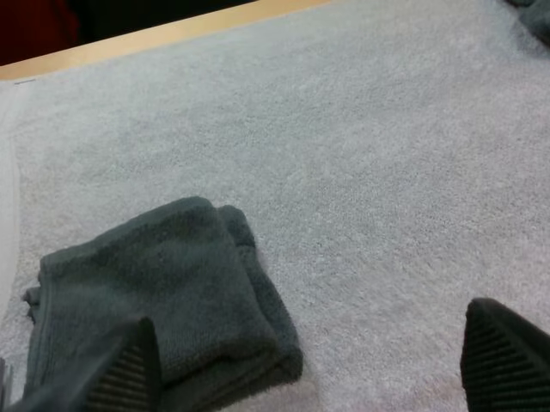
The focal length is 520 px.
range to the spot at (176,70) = 60.2 cm
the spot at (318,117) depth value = 51.2 cm
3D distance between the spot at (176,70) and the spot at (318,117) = 19.4 cm
